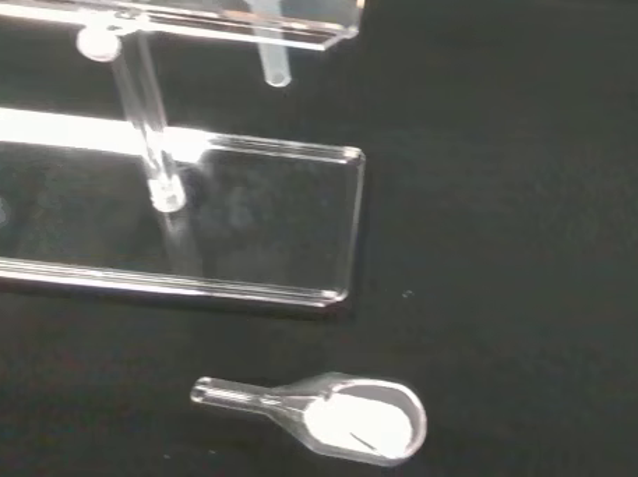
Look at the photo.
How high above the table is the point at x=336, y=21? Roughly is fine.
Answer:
18 centimeters
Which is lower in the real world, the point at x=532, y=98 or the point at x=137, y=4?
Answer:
The point at x=532, y=98
